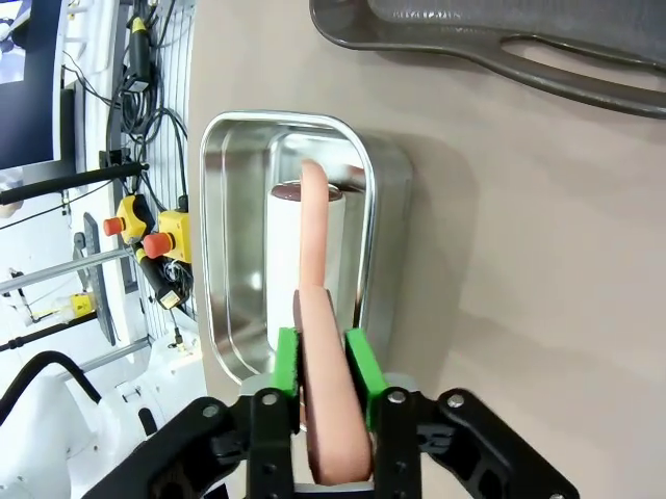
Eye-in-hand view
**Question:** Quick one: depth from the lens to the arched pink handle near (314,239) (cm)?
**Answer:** 15.8 cm

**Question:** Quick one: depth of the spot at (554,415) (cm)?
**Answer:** 17.2 cm

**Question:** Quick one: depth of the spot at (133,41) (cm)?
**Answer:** 56.5 cm

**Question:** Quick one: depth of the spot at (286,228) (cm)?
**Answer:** 20.0 cm

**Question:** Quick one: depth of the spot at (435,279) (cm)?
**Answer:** 20.4 cm

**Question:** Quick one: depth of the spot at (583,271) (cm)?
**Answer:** 15.1 cm

